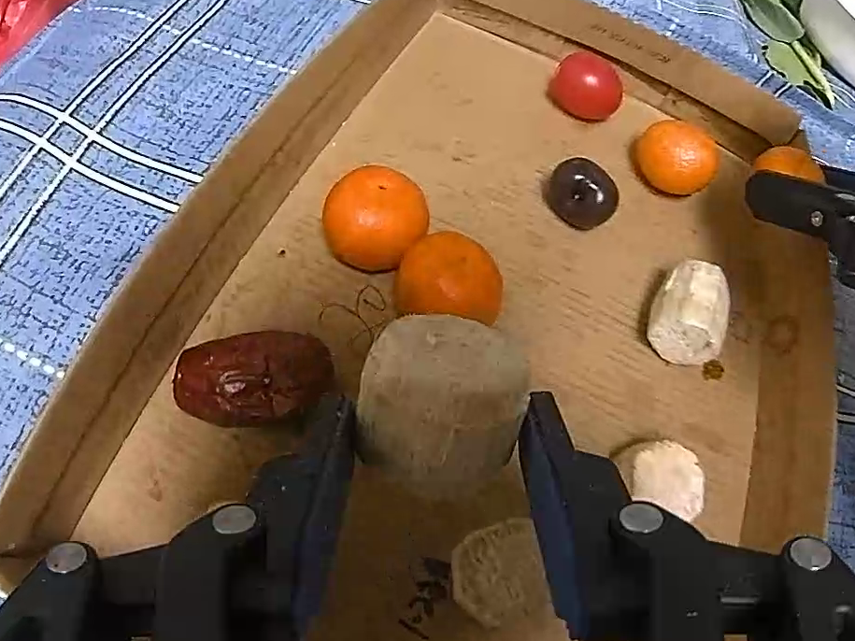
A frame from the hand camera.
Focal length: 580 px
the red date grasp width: 1.0 inches
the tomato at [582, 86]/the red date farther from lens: The tomato
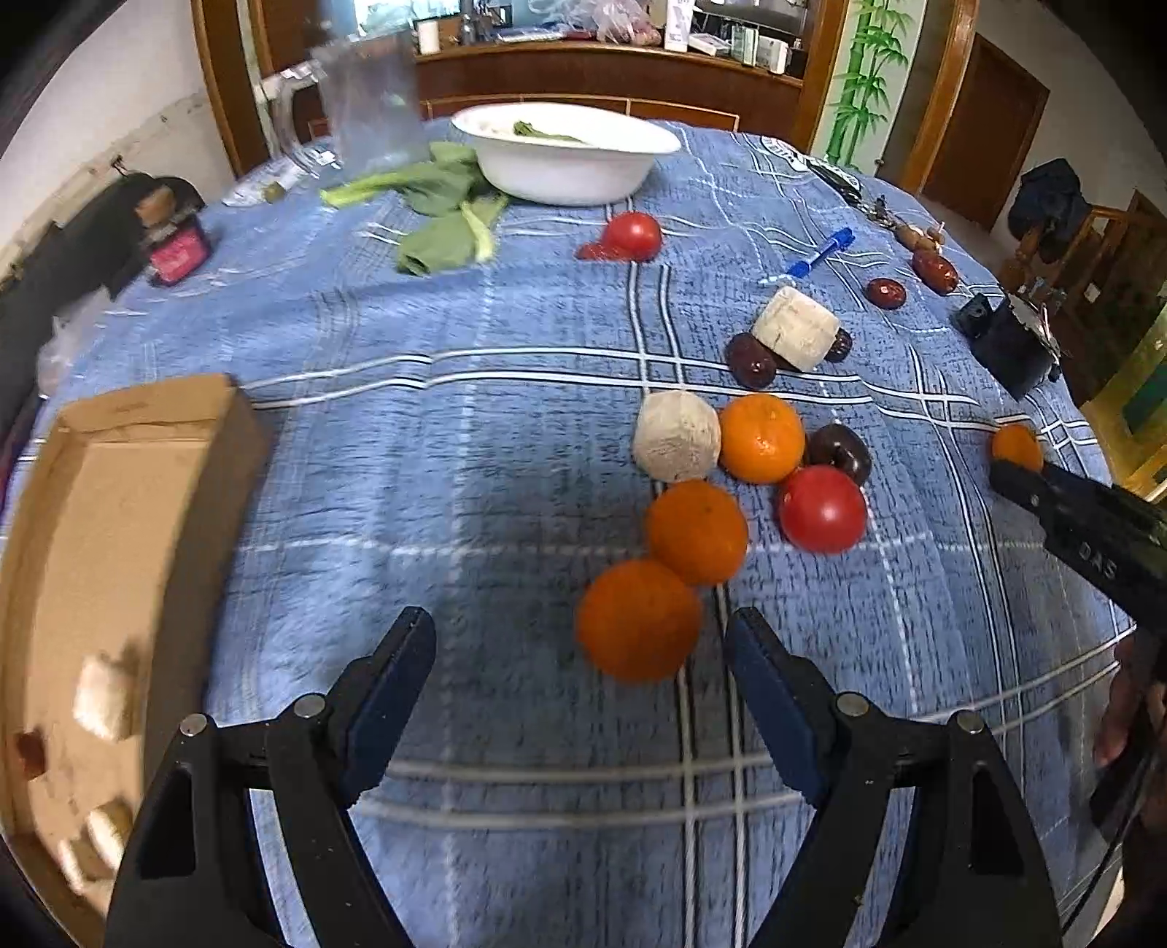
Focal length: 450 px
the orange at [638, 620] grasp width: 1.3 inches
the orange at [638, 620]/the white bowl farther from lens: The white bowl
